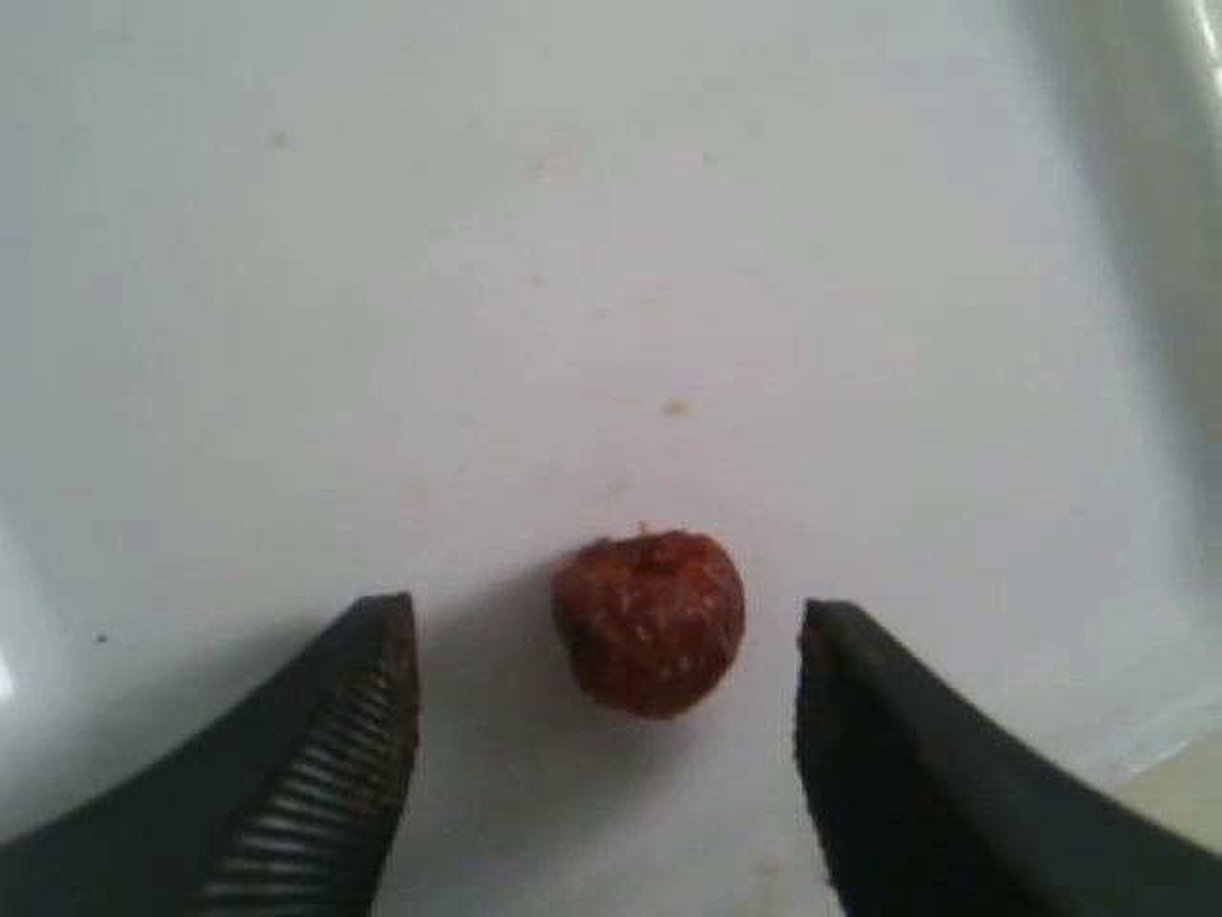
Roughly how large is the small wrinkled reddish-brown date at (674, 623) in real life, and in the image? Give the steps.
Real size ≈ 2.4 cm
Opposite edges: (562, 639), (744, 614)
Apparent size = √((744 - 562)² + (639 - 614)²) = 184 px
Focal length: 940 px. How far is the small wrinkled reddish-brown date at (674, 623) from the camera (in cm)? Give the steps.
Distance = focal length · real size / apparent size = 940 · 2.4 / 184 = 12.3 cm
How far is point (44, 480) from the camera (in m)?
0.120
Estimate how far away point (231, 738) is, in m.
0.082
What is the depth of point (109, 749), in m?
0.123
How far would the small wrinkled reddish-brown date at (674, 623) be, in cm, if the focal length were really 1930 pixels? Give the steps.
Distance = focal length · real size / apparent size = 1930 · 2.4 / 184 = 25.2 cm
